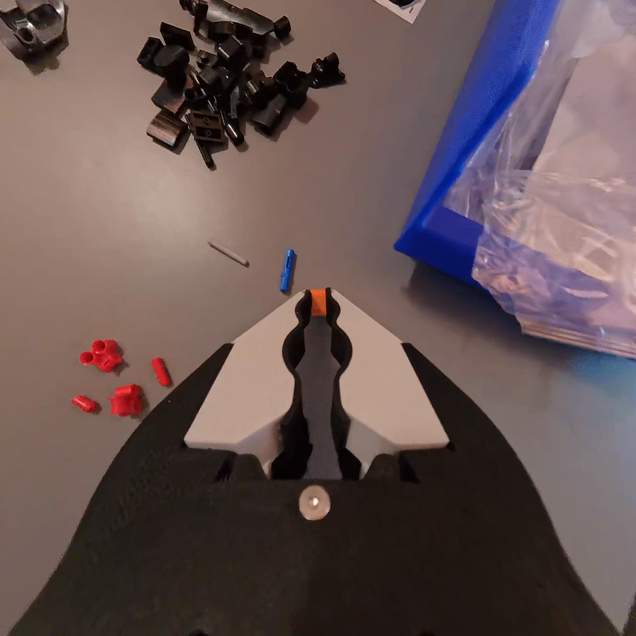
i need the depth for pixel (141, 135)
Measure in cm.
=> approximately 15 cm
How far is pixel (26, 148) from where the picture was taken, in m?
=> approximately 0.15 m
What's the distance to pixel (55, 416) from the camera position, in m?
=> approximately 0.14 m
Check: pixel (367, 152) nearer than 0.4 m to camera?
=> yes
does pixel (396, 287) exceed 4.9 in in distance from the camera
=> yes
